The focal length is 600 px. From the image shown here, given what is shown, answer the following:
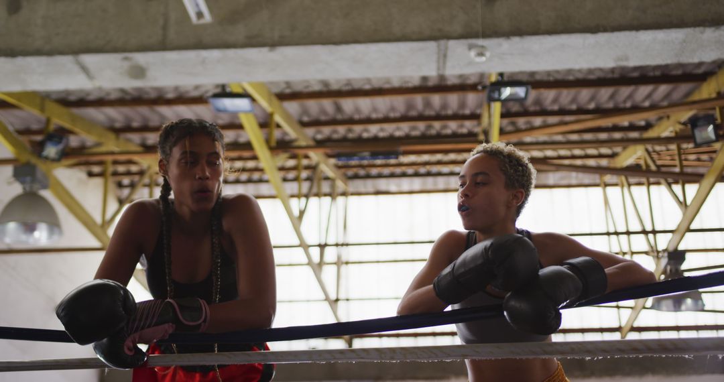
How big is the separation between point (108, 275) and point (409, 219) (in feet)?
31.5

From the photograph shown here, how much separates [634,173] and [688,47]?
138 inches

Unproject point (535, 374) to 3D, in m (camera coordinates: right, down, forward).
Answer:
(0.62, 0.66, 2.15)

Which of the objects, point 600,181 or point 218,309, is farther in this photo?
point 600,181

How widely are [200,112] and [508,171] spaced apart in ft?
20.9

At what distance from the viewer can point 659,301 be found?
6719 mm

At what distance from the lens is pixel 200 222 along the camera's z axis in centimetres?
215

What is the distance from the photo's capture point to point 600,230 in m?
11.0

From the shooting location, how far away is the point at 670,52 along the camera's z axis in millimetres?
3777

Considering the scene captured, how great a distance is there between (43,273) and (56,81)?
6746mm

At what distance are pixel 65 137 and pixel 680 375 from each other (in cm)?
968

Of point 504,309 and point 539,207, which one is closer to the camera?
point 504,309

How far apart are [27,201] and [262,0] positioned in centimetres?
328

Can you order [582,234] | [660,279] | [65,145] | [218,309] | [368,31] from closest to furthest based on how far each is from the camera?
1. [218,309]
2. [368,31]
3. [65,145]
4. [660,279]
5. [582,234]

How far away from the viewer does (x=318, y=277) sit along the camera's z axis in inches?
348

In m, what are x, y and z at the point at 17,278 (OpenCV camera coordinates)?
(-5.23, 1.33, 9.12)

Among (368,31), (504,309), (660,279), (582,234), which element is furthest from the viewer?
(582,234)

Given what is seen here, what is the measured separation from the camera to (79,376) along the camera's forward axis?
1045 centimetres

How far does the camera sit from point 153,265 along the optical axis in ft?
6.86

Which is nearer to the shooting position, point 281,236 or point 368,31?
point 368,31

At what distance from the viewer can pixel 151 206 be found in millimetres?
2152

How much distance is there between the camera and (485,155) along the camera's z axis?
2342 mm

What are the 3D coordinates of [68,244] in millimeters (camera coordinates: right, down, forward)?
(-5104, 939, 10469)
